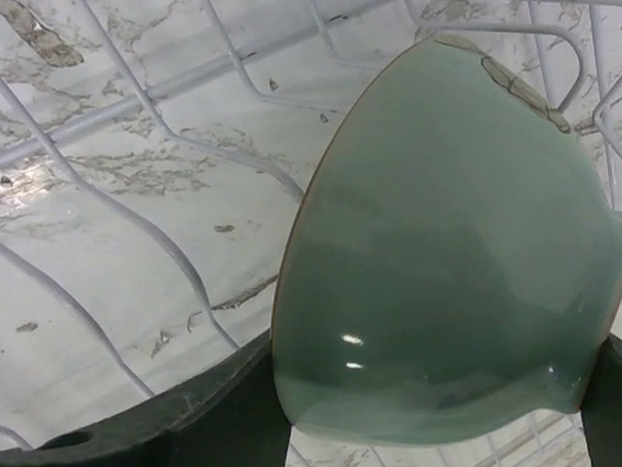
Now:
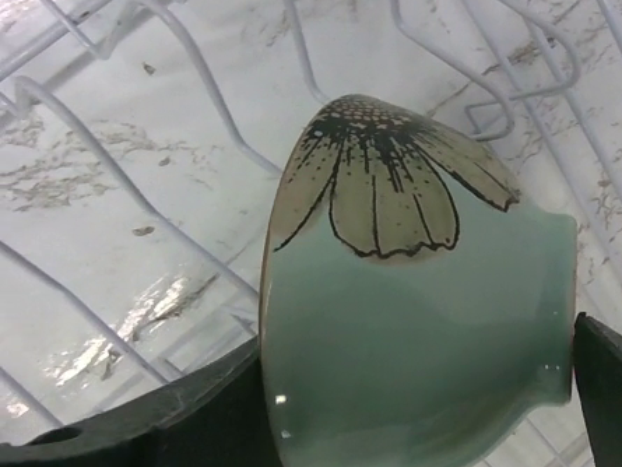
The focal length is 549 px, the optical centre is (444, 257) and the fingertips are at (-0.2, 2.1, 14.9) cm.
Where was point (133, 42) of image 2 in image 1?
[267, 58]
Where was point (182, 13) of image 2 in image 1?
[316, 42]
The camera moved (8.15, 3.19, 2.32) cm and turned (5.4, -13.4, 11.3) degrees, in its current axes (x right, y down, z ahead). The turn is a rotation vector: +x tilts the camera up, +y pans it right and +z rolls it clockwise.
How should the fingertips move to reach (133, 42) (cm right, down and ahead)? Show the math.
In image 1: (267, 58)
Lens distortion: small
Without the rotation = (267, 58) rotated by (-5.4, 13.4, -11.3) degrees = (376, 146)
Disparity in x = 376 − 133 = 243 px
Pixels from centre = 376 − 444 = -68 px
Depth = (focal length × move right − pixels from centre × move ahead) / disparity = (549 × 8.15 − (-68) × 2.32) / 243 = (4474.35 − (-157.76)) / 243 = 4632.11 / 243 = 19.1 cm
Right of the camera ≈ -11.0 cm
Down from the camera ≈ -7.6 cm
From the fingertips = (right, down, depth) − fingertips = (-11.0, -7.6, 19.1) − (-0.2, 2.1, 14.9) = (-10.8, -9.7, 4.2) cm
If I closed now, would that point be between the fingertips? no
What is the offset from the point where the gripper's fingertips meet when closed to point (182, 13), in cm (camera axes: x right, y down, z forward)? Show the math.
In image 1: (316, 42)
Lens distortion: small
Without the rotation = (316, 42) rotated by (-5.4, 13.4, -11.3) degrees = (416, 121)
Disparity in x = 416 − 182 = 234 px
Pixels from centre = 416 − 444 = -28 px
Depth = (focal length × move right − pixels from centre × move ahead) / disparity = (549 × 8.15 − (-28) × 2.32) / 234 = (4474.35 − (-64.96)) / 234 = 4539.31 / 234 = 19.4 cm
Right of the camera ≈ -9.4 cm
Down from the camera ≈ -8.7 cm
From the fingertips = (right, down, depth) − fingertips = (-9.4, -8.7, 19.4) − (-0.2, 2.1, 14.9) = (-9.2, -10.8, 4.5) cm
If I closed now, would that point be between the fingertips? no
